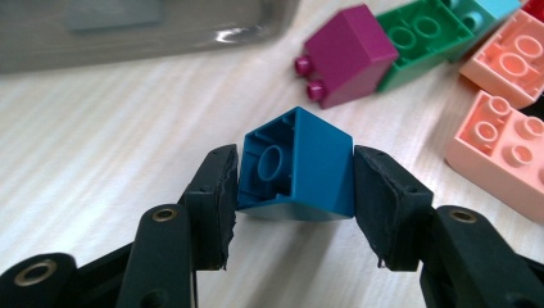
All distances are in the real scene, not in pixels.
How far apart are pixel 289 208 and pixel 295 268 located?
0.04m

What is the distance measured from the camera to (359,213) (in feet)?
0.30

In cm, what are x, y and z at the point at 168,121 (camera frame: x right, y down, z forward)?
(-5.0, -1.6, 13.6)

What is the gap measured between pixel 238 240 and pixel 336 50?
9.5 cm

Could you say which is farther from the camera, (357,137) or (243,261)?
(357,137)

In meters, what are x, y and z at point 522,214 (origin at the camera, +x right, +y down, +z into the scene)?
(0.115, 0.028, 0.127)

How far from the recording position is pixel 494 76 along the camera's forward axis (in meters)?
0.13

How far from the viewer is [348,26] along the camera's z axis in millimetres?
123

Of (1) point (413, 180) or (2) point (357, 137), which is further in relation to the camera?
(2) point (357, 137)

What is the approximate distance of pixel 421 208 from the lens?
0.07 m

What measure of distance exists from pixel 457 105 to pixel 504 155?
41 millimetres

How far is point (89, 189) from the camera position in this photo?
0.400 feet

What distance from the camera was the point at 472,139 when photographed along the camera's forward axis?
4.66 inches

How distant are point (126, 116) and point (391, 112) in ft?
0.44

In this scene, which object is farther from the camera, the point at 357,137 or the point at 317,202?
the point at 357,137

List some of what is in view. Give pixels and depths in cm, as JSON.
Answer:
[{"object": "magenta brick", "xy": [349, 54], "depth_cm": 12.3}, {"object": "teal-blue brick", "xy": [302, 167], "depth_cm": 8.4}]

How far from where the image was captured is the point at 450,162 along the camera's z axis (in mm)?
131

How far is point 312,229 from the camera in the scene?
12.1cm
